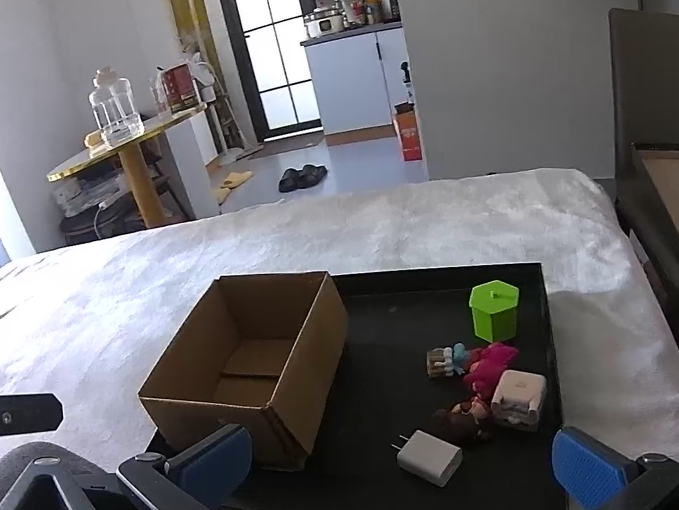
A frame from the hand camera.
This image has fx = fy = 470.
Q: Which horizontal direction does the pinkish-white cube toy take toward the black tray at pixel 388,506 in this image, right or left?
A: left
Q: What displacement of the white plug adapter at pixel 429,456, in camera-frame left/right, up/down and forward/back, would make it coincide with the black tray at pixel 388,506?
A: 3.5 centimetres left, 4.1 centimetres down, 1.7 centimetres back
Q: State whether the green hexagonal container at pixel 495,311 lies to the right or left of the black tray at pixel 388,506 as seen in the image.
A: right
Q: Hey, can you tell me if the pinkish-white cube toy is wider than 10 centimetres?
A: no
